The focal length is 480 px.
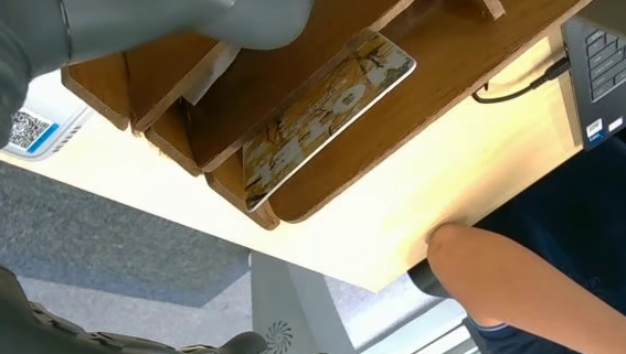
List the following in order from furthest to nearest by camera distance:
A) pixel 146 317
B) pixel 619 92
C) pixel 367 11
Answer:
1. pixel 146 317
2. pixel 619 92
3. pixel 367 11

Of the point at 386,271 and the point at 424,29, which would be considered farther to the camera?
the point at 386,271

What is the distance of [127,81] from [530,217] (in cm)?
62.8

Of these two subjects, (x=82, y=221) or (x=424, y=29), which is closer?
(x=424, y=29)

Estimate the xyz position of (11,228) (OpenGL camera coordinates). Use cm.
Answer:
(-83.9, -14.5, -130.9)

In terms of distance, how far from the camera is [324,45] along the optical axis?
0.14 meters

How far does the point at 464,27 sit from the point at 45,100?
17.4 centimetres

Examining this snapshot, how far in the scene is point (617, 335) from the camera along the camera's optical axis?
413mm

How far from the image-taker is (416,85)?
15.0 centimetres

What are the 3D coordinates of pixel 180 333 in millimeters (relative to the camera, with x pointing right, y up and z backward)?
(-614, -728, -2151)

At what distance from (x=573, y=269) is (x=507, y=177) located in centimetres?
19.1

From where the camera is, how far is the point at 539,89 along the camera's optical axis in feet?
1.35

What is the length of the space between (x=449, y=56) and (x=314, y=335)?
1134 mm

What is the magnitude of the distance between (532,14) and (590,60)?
0.29 metres

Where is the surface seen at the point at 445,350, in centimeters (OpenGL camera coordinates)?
(100.5, -131.4, -349.2)

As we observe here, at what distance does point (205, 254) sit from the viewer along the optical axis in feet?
5.72

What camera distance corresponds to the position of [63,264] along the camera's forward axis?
1.50 meters

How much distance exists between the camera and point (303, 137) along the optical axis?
11.8cm

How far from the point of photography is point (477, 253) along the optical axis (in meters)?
0.50

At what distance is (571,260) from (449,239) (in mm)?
204

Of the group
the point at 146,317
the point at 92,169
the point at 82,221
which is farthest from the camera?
the point at 146,317

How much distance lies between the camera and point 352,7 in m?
0.14

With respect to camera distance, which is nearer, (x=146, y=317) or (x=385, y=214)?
(x=385, y=214)
